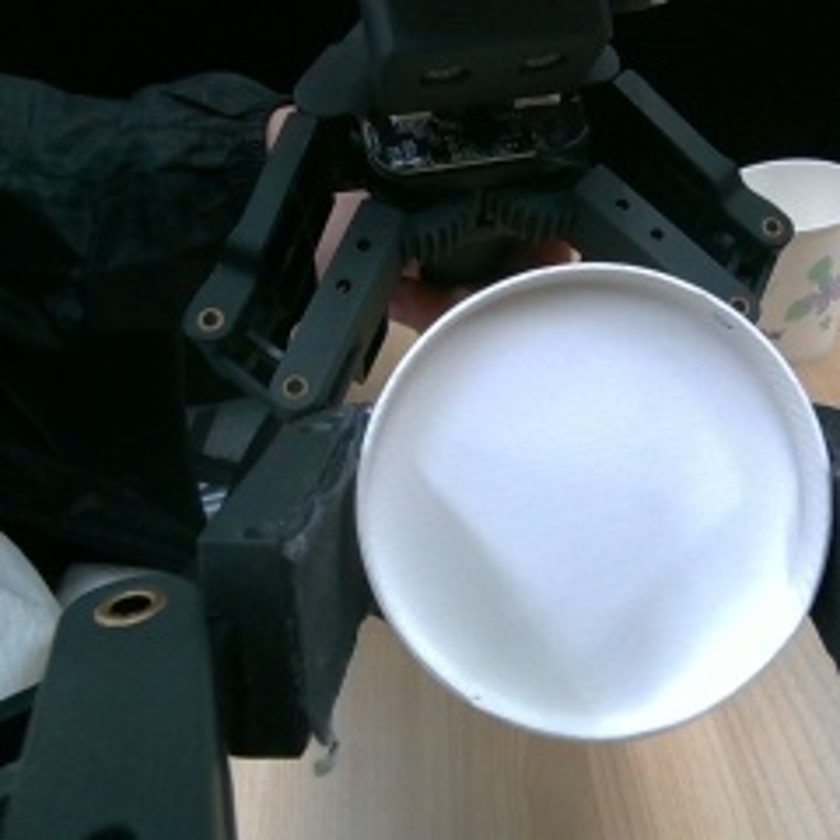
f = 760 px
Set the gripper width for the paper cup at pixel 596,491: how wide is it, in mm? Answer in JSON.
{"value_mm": 50}
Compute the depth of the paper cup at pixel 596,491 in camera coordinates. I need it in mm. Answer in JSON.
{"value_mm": 85}
